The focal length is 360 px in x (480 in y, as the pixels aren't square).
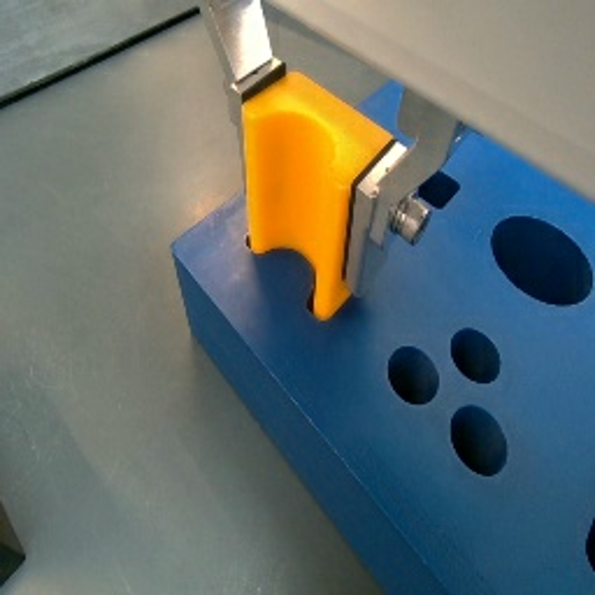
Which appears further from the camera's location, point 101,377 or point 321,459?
point 101,377

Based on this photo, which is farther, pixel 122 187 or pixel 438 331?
pixel 122 187

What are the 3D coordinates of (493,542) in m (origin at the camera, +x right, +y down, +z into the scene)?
(0.060, 0.055, 0.106)

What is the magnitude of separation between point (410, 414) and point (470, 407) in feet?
0.075

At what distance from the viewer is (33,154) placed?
0.929 feet

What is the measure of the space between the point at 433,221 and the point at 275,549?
13.1cm

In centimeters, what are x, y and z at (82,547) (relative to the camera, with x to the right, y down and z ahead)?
(-8.6, 7.8, 14.9)

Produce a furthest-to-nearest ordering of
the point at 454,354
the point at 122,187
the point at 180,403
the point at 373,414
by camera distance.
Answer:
1. the point at 122,187
2. the point at 180,403
3. the point at 454,354
4. the point at 373,414

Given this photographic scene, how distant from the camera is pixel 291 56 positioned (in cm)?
37.5

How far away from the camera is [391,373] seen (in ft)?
0.475

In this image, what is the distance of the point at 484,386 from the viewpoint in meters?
0.131

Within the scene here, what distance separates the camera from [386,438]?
0.122 metres

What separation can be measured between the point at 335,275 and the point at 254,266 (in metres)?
0.040

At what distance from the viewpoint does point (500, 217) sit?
0.574ft

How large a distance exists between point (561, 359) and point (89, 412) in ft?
0.684

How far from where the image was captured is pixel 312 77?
0.353 meters

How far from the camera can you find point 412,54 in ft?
0.233

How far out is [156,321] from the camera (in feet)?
0.674

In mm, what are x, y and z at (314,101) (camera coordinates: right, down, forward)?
(9, -54, 132)

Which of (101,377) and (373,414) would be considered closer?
(373,414)

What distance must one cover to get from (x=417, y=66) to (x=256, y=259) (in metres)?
0.100

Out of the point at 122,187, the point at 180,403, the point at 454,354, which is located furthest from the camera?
the point at 122,187

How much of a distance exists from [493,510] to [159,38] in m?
0.430
